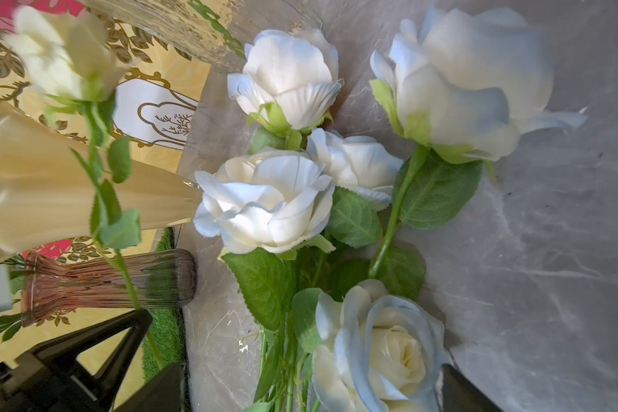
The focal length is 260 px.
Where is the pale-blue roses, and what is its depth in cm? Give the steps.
Pixel: (262, 201)
Edges: (202, 202), (331, 200)
Size in the image = sqrt((331 - 202)**2 + (202 - 200)**2) = 129 px
True size ~ 7.5 cm
Distance from the camera = focal length * true size / size in the image = 260 * 7.5 / 129 = 15.1 cm
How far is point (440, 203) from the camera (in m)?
0.154
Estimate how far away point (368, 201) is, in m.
0.170
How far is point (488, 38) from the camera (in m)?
0.102
